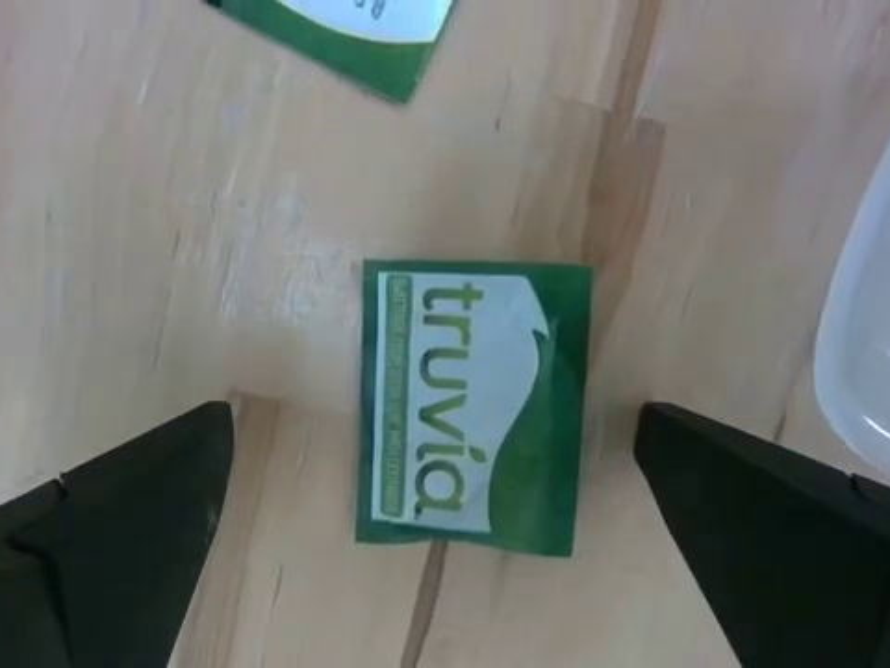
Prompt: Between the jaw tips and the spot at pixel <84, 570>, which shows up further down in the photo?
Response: The spot at pixel <84, 570>.

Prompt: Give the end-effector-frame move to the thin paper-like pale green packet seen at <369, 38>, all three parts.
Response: 0.6 in left / 2.6 in up / 0.8 in forward.

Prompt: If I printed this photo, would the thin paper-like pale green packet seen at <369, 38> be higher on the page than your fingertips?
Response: Yes.

